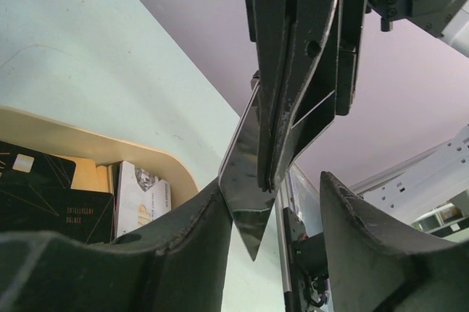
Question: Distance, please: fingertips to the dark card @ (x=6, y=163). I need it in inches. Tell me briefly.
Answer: 6.3 in.

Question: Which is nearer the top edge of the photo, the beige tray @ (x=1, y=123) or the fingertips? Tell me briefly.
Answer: The beige tray @ (x=1, y=123) is closer to the top edge than the fingertips.

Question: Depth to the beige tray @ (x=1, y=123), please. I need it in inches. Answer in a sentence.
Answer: It's 6.9 in away.

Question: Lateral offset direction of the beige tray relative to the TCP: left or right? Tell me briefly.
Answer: Left, that's it.

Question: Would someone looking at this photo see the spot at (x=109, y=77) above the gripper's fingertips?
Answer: Yes.

